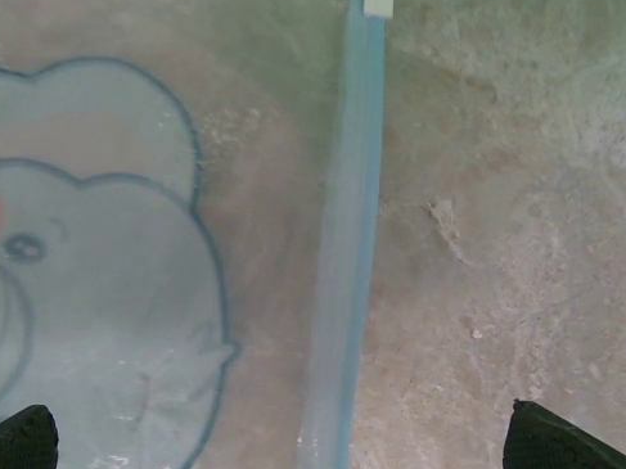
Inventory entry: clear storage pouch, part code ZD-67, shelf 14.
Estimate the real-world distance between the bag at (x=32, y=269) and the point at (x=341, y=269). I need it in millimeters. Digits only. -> 98
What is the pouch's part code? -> The part code is ZD-67.
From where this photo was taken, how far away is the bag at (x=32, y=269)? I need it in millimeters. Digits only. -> 149
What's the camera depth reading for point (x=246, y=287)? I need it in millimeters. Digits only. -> 161
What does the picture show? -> A see-through plastic item with a blue edge strip and a cartoon animal print lies on a rough, stained concrete-like surface.
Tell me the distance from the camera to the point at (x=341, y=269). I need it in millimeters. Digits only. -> 168
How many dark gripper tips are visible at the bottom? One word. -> Two
